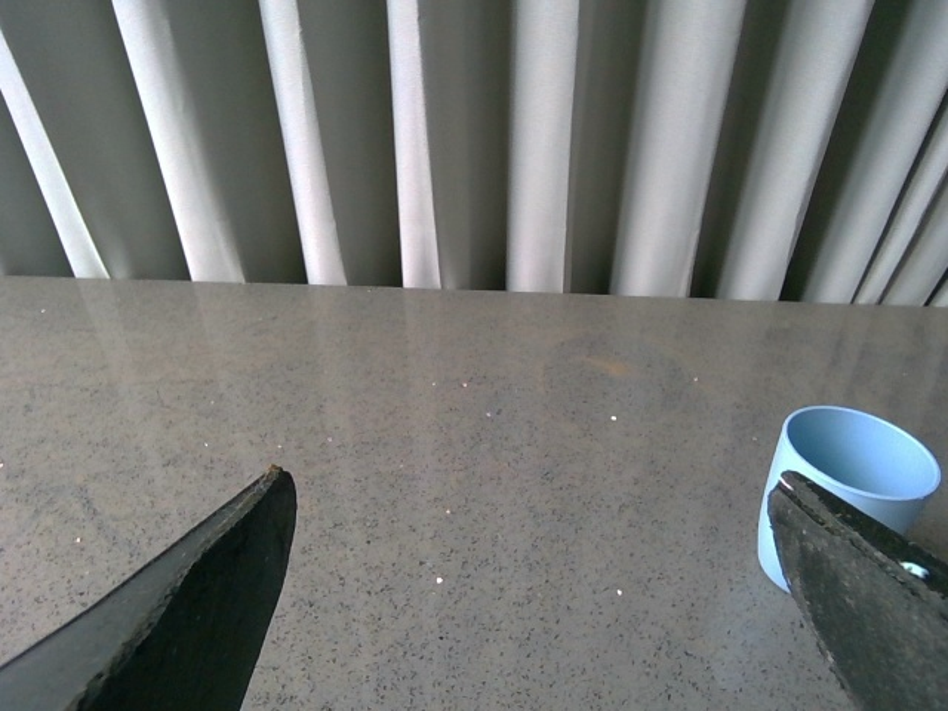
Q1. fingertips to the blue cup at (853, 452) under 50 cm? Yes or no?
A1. Yes

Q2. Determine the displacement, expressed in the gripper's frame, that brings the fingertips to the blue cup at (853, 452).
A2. 22.6 cm right, then 15.8 cm down, then 20.7 cm forward

